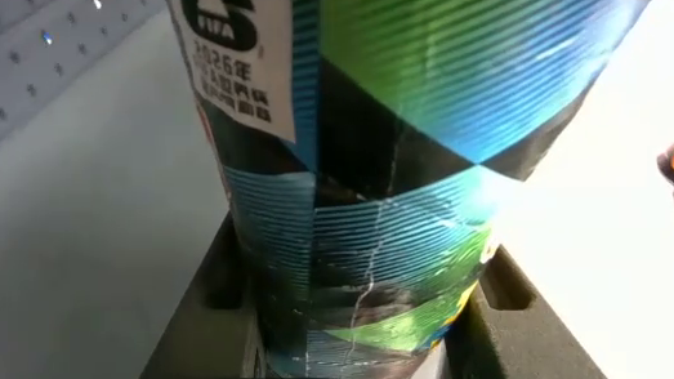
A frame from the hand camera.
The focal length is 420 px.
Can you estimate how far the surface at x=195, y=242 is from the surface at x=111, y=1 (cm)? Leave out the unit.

21.6

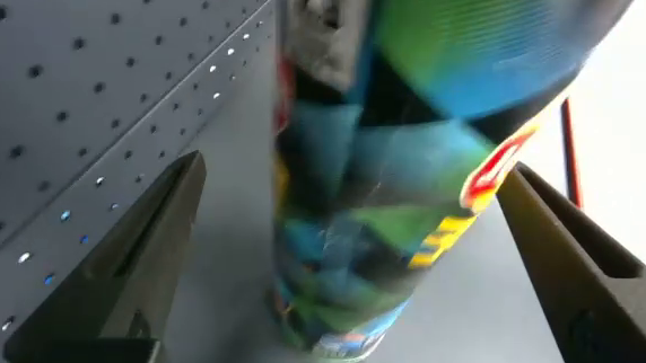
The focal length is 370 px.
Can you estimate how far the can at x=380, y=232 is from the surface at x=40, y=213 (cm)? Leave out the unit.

17.9

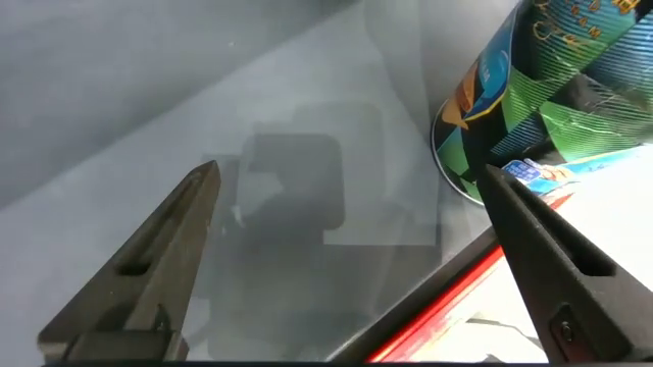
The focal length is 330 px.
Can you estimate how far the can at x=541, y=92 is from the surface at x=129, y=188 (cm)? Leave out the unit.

17.4

